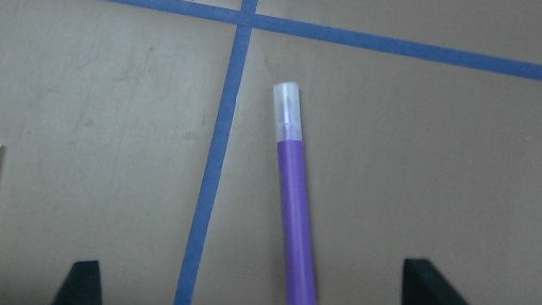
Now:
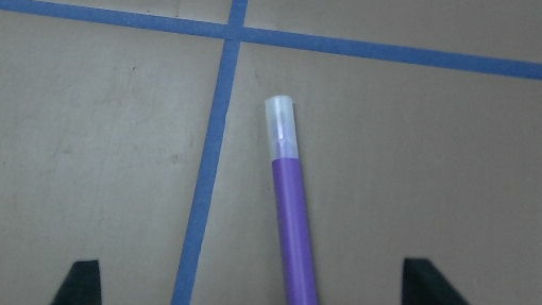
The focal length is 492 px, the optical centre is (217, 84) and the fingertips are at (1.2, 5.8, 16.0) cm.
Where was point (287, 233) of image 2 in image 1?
[289, 208]
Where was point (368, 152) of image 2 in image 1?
[365, 137]
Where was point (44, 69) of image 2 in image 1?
[65, 45]
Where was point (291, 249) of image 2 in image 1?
[292, 223]
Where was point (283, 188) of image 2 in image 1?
[287, 168]
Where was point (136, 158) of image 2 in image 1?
[152, 134]
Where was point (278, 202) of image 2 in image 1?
[282, 180]
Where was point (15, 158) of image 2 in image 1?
[39, 128]
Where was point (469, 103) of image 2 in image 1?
[459, 96]
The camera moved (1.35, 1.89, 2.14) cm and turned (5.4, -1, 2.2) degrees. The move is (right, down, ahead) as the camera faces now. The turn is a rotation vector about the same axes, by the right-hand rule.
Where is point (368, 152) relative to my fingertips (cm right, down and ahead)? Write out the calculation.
Same point in image 1: (365, 137)
Lens distortion: small
Corrected for the turn = (365, 137) rotated by (-5.4, 1, -2.2) degrees = (379, 179)
Parallax in y = 179 − 152 = 27 px
Pixels from centre = 179 − 84 = 95 px
Depth = (focal length × move down − pixels from centre × move ahead) ÷ parallax = (492 × 1.89 − 95 × 2.14) ÷ 27 = (929.88 − 203.3) ÷ 27 = 726.58 ÷ 27 = 26.9 cm
Right of the camera = (x − centre x) × depth ÷ focal length = (368 − 217) × 26.9 ÷ 492 = 8.3 cm
Down from the camera = (y − centre y) × depth ÷ focal length = (152 − 84) × 26.9 ÷ 492 = 3.7 cm
Offset = (right, down, depth) − fingertips = (8.3, 3.7, 26.9) − (1.2, 5.8, 16.0) = (7.1, -2.1, 10.9) cm
Is that point where the fingertips would close? no
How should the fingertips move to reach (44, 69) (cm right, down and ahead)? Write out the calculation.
Same point in image 1: (65, 45)
Lens distortion: small
Corrected for the turn = (65, 45) rotated by (-5.4, 1, -2.2) degrees = (74, 97)
Parallax in x = 74 − 44 = 30 px
Pixels from centre = 74 − 217 = -143 px
Depth = (focal length × move right − pixels from centre × move ahead) ÷ parallax = (492 × 1.35 − (-143) × 2.14) ÷ 30 = (664.2 − (-306.02)) ÷ 30 = 970.22 ÷ 30 = 32.3 cm
Right of the camera = (x − centre x) × depth ÷ focal length = (44 − 217) × 32.3 ÷ 492 = -11.4 cm
Down from the camera = (y − centre y) × depth ÷ focal length = (69 − 84) × 32.3 ÷ 492 = -1.0 cm
Offset = (right, down, depth) − fingertips = (-11.4, -1.0, 32.3) − (1.2, 5.8, 16.0) = (-12.6, -6.8, 16.3) cm
Is that point where the fingertips would close? no
